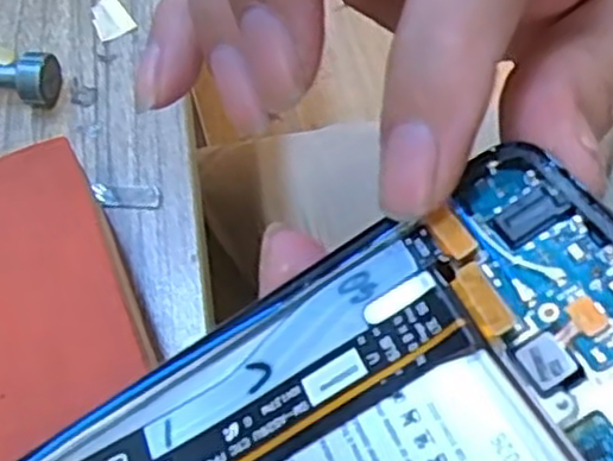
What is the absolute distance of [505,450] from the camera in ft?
0.37

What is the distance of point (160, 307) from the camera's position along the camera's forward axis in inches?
9.74

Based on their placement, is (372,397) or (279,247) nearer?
(372,397)

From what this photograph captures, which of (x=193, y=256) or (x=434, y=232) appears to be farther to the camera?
(x=193, y=256)

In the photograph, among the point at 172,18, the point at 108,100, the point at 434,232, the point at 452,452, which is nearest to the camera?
the point at 452,452

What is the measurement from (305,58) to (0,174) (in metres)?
0.12

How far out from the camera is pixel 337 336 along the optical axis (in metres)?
0.13

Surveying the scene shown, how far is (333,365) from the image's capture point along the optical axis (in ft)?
0.42

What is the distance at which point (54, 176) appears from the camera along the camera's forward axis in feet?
0.73

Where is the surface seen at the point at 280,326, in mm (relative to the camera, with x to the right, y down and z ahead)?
(-4, 16, 138)

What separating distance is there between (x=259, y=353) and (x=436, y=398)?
31 mm

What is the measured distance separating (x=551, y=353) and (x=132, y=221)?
16.9 cm

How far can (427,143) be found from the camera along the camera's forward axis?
0.439 ft

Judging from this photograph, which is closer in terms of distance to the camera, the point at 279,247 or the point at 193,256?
the point at 279,247

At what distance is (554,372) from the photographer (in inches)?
4.64

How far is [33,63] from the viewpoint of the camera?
0.893 ft

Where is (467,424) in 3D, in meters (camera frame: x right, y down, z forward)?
(0.022, 0.026, 0.116)

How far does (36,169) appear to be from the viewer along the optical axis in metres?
0.23

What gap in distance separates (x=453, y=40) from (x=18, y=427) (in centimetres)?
13.1

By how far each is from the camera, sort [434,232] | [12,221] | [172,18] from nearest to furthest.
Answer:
[434,232], [172,18], [12,221]

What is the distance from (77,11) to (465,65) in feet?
0.70

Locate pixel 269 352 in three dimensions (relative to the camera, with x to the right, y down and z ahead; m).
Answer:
(-0.006, 0.019, 0.136)

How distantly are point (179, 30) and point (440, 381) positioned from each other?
96mm
